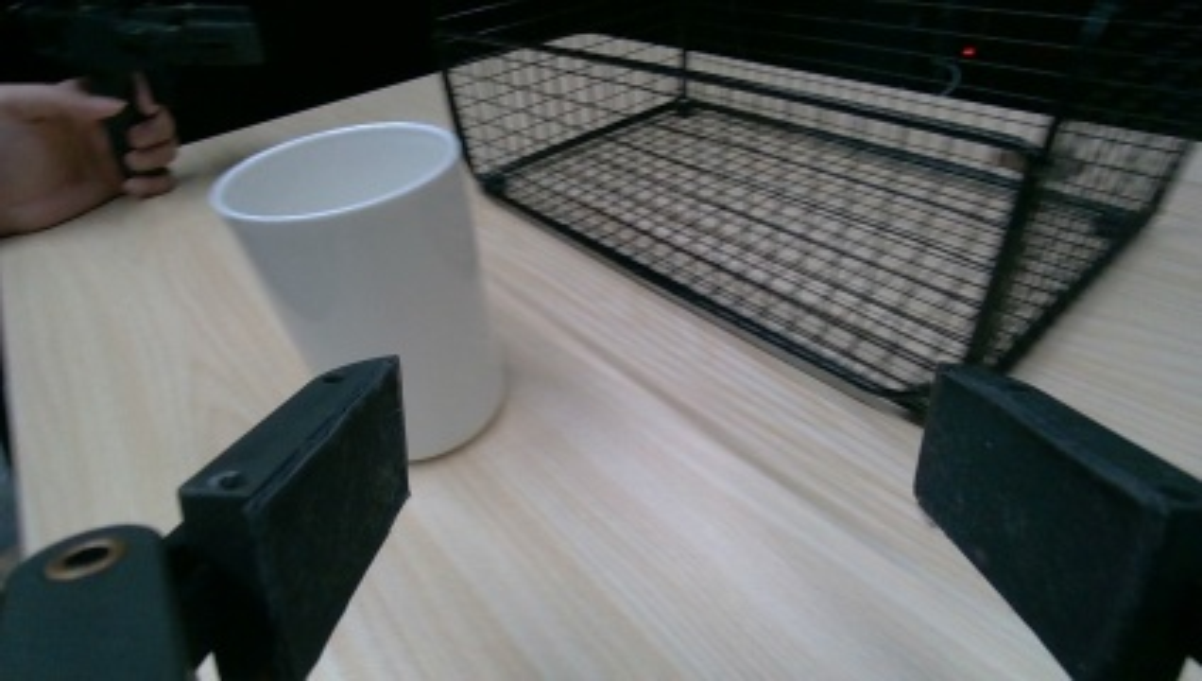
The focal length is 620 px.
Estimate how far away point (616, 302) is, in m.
0.298
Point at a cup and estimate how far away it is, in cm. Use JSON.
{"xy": [344, 211], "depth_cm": 15.9}
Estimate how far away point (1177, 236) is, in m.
0.310
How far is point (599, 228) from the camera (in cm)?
35.5
